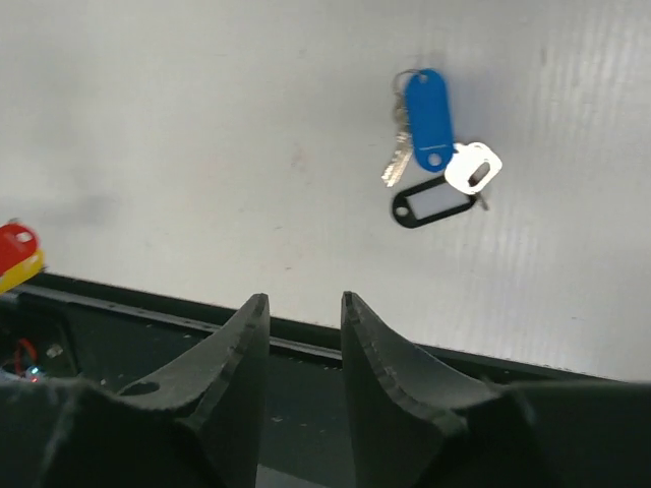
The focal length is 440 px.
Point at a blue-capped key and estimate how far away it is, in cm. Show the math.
Pixel: (425, 94)
Edges: (422, 70), (438, 171)
Span in the image = sqrt((438 - 422)^2 + (171 - 70)^2) = 102 px
True span ≈ 4.9 cm
Depth = focal length * true span / span in the image = 440 * 4.9 / 102 = 21.1 cm
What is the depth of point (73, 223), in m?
0.35
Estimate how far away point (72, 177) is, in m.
0.33
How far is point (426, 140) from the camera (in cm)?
21.5
